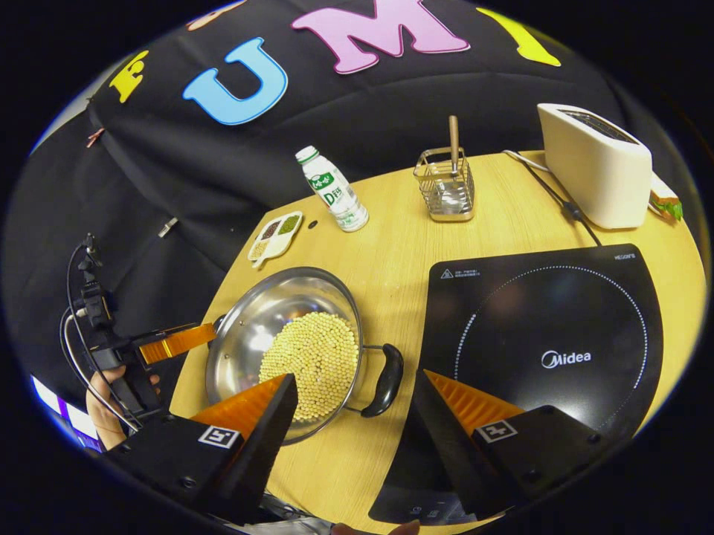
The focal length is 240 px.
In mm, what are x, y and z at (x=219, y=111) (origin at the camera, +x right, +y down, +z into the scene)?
(-401, -529, 465)

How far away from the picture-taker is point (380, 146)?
59.7 centimetres

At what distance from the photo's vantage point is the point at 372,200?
52.7 centimetres

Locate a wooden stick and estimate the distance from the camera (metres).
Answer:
(454, 138), 0.321 metres

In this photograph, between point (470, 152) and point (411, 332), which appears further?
point (470, 152)

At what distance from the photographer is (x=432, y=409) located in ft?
0.330

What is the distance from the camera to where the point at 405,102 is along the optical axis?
0.471m

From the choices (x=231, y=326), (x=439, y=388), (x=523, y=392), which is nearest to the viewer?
(x=439, y=388)

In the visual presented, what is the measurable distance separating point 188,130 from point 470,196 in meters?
0.820

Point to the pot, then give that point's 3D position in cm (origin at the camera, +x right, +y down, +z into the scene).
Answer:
(270, 305), at (-14.2, 7.0, 36.9)

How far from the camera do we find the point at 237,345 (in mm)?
340

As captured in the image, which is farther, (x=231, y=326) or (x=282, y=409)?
(x=231, y=326)

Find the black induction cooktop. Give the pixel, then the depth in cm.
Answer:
(545, 341), 15.5 cm

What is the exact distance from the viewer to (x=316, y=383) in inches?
10.72

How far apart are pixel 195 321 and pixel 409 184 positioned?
45.41 inches

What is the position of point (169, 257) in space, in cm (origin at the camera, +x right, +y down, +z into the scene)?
(-74.7, -5.2, 74.0)

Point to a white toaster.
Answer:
(593, 174)

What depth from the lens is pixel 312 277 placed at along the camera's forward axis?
1.099 ft

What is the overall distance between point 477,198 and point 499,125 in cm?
35.6

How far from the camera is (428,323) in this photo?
229 mm

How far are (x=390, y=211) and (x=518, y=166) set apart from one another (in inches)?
12.16
